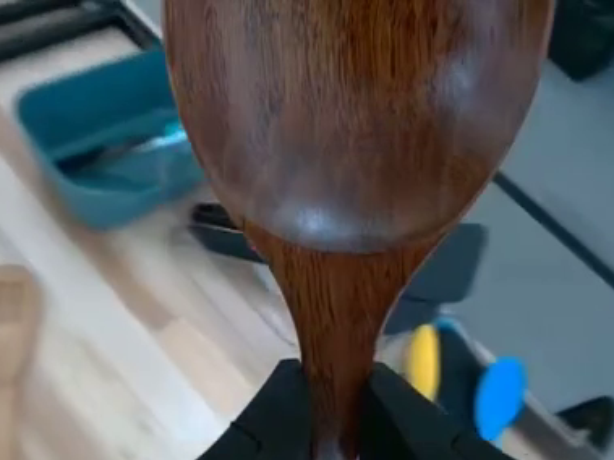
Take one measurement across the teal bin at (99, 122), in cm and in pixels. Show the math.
Real size ≈ 15.5 cm
Edge pixels: (86, 72), (133, 218)
Size in pixels = √((133 - 86)² + (218 - 72)²) = 153 px
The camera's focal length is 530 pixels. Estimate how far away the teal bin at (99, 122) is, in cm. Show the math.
Distance = focal length · real size / size in pixels = 530 · 15.5 / 153 = 53.7 cm
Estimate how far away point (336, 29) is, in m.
0.07
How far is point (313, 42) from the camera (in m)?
0.07
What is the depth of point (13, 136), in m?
0.56
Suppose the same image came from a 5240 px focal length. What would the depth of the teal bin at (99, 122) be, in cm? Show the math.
Distance = focal length · real size / size in pixels = 5240 · 15.5 / 153 = 530.8 cm
